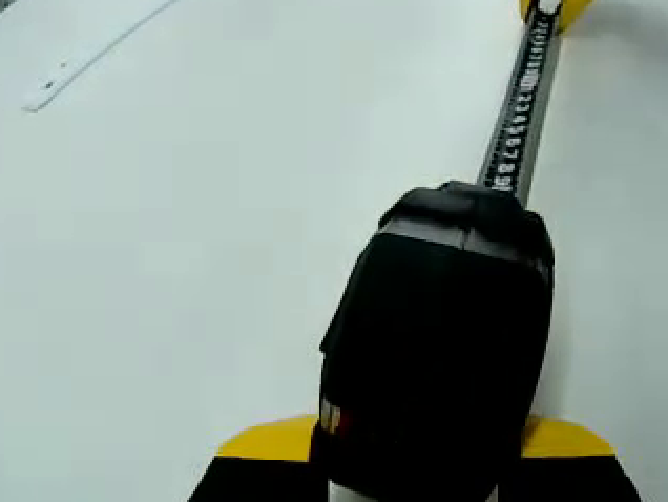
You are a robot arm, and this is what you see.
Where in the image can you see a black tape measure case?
(x=437, y=337)

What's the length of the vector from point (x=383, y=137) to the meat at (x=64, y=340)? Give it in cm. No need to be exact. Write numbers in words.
Meat not visible

